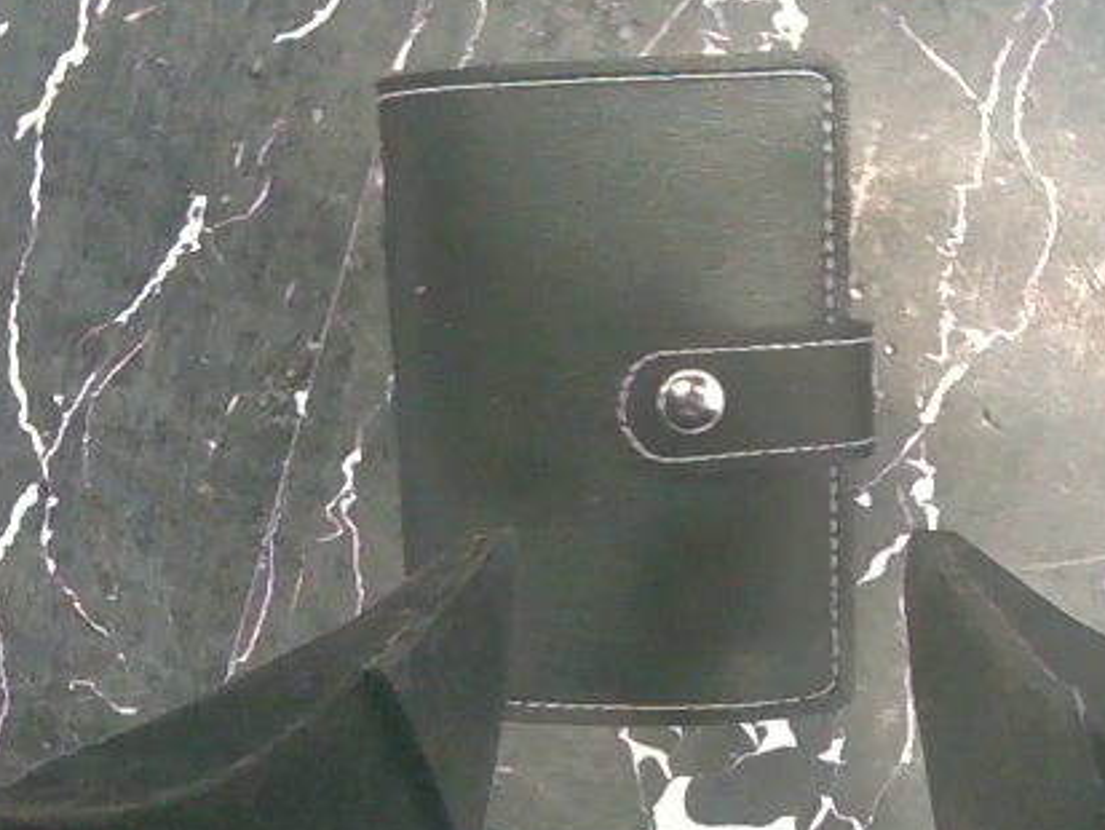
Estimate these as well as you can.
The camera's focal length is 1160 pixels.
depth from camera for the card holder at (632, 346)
19.3 cm

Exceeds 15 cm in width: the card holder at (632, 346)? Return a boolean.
false

